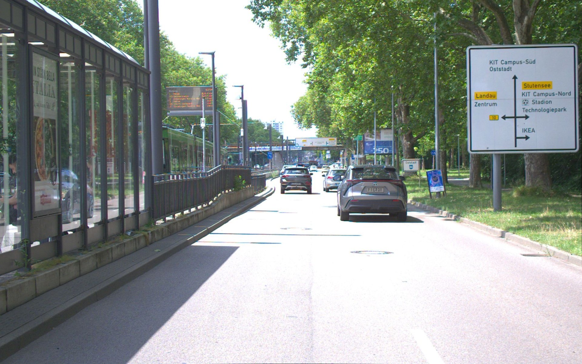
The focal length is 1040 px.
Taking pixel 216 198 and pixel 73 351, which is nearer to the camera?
pixel 73 351

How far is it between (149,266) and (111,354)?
5970 millimetres

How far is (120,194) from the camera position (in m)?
15.6

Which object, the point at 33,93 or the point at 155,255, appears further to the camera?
the point at 155,255

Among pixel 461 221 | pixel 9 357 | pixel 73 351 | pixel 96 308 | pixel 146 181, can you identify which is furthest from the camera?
pixel 461 221

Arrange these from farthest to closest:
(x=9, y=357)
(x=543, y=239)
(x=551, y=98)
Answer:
(x=551, y=98) → (x=543, y=239) → (x=9, y=357)

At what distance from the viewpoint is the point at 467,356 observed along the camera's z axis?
330 inches

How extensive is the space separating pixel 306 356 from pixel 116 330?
2028 millimetres

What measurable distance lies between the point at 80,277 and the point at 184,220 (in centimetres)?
928

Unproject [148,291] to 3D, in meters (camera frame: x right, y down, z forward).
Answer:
(-1.68, 1.34, 12.41)

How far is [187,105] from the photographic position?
34803 mm

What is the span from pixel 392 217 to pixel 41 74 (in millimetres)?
20607

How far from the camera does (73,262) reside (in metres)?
12.1

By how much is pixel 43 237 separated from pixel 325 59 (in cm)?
6099

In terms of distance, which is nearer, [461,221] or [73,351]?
[73,351]

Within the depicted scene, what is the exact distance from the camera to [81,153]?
13132mm

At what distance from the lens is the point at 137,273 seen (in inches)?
523

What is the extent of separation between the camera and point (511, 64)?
3103cm

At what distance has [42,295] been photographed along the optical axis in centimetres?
1048

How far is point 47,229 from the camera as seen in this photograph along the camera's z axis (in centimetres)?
1155

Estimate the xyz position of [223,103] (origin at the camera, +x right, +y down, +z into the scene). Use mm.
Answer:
(-2147, -2412, 33930)

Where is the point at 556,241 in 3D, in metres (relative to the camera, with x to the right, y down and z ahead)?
(4.89, 1.15, 18.96)

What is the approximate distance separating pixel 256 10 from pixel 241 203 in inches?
313
